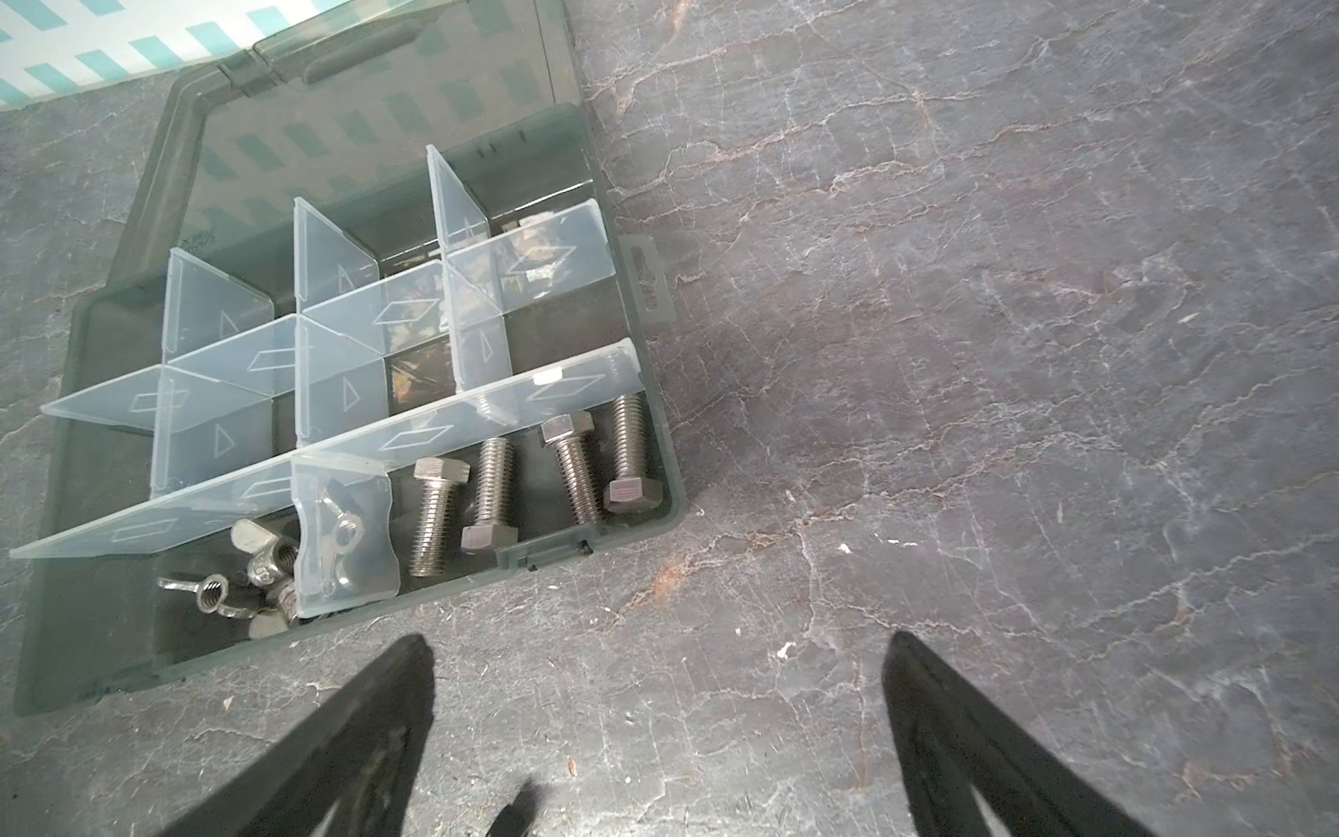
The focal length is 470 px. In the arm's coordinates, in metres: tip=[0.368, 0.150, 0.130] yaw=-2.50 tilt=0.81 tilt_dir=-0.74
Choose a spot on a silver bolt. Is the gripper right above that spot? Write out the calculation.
Silver bolt: at (490, 533)
Spot straight below the gripper: (706, 615)
Error right in the picture ≈ -0.090 m
Error up in the picture ≈ 0.033 m
Picture right, in the arm's axes = (cos(yaw), sin(yaw)) = (cos(-2.50), sin(-2.50)) = (-0.801, -0.598)
Picture up, in the arm's axes = (-sin(yaw), cos(yaw)) = (0.598, -0.801)
Move = error right × picture right + error up × picture up = -0.090 × (-0.801, -0.598) + 0.033 × (0.598, -0.801) = (0.092, 0.027) m
New position = tip + move = (0.368, 0.150) + (0.092, 0.027) = (0.460, 0.177) m
Distance to move = √(0.092² + 0.027²) = 0.096 m
Lined up (within 0.02 m)? 0.096 ≥ 0.02, so no
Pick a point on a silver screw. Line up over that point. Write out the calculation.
Silver screw: at (634, 492)
Spot straight below the gripper: (706, 615)
Error right in the picture ≈ -0.027 m
Error up in the picture ≈ 0.048 m
Picture right, in the arm's axes = (cos(yaw), sin(yaw)) = (cos(-2.50), sin(-2.50)) = (-0.801, -0.598)
Picture up, in the arm's axes = (-sin(yaw), cos(yaw)) = (0.598, -0.801)
Move = error right × picture right + error up × picture up = -0.027 × (-0.801, -0.598) + 0.048 × (0.598, -0.801) = (0.050, -0.022) m
New position = tip + move = (0.368, 0.150) + (0.050, -0.022) = (0.418, 0.128) m
Distance to move = √(0.050² + (-0.022)²) = 0.055 m
Lined up before the move (within 0.02 m)? 0.055 ≥ 0.02, so no
